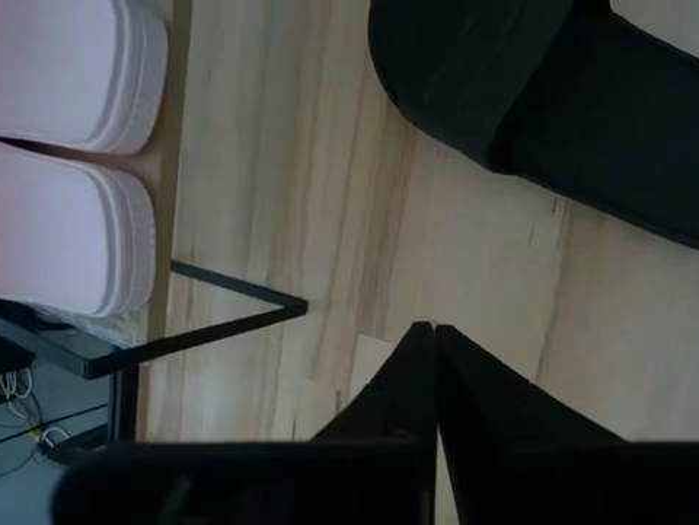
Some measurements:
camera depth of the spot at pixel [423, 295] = 33.7 centimetres.
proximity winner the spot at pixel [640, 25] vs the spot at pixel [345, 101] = The spot at pixel [640, 25].
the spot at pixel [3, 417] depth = 268.7 centimetres.
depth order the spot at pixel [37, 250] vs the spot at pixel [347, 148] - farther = The spot at pixel [347, 148].
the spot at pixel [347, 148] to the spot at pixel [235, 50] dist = 14.7 centimetres.
